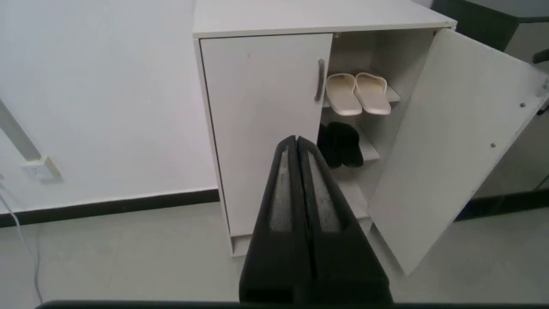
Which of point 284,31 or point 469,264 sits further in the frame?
point 469,264

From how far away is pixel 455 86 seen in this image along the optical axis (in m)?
0.599

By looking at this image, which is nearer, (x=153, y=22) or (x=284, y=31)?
(x=284, y=31)

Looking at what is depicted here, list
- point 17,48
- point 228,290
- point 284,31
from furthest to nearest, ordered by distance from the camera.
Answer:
point 228,290 → point 17,48 → point 284,31

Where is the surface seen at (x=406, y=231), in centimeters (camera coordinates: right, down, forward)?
(40.9, 22.5, 86.0)

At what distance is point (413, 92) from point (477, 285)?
2.629ft

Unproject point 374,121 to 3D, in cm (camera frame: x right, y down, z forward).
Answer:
(33.0, -12.2, 91.5)

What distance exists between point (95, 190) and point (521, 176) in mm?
1642

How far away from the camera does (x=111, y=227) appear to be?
1104 millimetres

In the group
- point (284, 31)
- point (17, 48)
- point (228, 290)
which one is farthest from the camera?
point (228, 290)

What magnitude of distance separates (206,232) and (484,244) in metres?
1.118

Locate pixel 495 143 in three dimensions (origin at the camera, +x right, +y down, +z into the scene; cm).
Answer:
(46.3, -3.1, 57.7)

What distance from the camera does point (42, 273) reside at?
0.978 meters

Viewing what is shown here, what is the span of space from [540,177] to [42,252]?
195.2cm

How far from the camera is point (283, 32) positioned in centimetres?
50.2

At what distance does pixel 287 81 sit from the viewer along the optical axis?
579 mm

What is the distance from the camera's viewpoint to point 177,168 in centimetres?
106.2

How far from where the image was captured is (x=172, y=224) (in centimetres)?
112.4

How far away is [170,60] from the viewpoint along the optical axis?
0.784m

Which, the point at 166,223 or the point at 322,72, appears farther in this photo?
the point at 166,223

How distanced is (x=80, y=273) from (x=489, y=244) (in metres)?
1.565

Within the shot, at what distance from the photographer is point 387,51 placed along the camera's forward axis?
2.624 ft

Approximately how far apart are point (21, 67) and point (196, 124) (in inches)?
18.69
